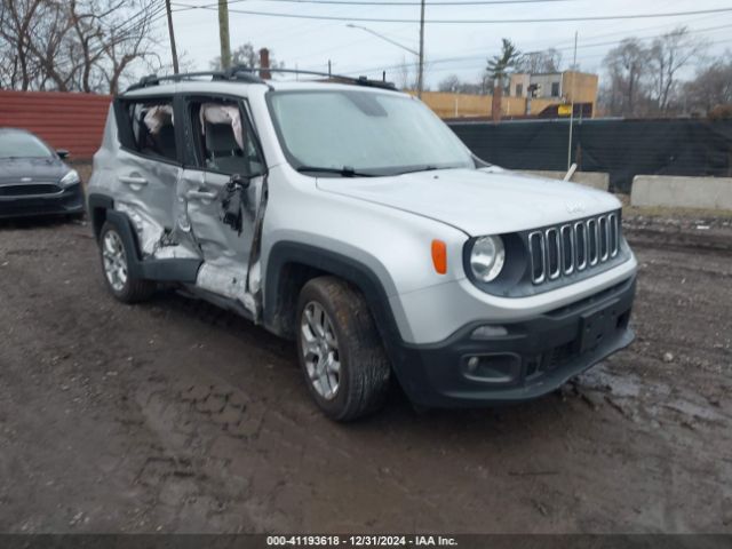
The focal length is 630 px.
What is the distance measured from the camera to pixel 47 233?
32.1 ft

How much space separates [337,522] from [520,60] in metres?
57.6

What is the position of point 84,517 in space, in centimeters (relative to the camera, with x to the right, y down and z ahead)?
(-130, 112, 288)

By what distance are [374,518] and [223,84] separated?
315 centimetres

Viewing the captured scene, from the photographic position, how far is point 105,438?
11.7 feet

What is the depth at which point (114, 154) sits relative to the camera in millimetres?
5859

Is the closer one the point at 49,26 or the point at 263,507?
the point at 263,507

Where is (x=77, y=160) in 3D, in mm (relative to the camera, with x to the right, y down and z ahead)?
(-8675, -3419, 18781)

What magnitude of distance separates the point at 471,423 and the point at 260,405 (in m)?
1.31

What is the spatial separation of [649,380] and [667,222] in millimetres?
7103

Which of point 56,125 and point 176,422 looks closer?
point 176,422

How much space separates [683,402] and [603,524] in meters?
1.49

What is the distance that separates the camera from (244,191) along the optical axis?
13.4 ft

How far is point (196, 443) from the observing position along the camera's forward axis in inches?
138

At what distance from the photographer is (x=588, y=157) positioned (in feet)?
48.1

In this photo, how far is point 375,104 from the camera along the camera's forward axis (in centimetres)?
458

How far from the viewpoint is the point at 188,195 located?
475 centimetres

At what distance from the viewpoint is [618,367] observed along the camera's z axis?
14.6 feet

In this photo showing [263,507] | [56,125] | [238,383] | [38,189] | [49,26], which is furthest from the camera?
[49,26]

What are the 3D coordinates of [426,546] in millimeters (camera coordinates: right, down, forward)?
(259, 1172, 2697)

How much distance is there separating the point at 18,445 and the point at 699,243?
8.44 metres

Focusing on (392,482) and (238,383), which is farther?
(238,383)

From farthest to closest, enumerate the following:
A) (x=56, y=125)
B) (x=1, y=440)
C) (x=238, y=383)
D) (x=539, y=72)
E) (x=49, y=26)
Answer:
(x=539, y=72), (x=49, y=26), (x=56, y=125), (x=238, y=383), (x=1, y=440)
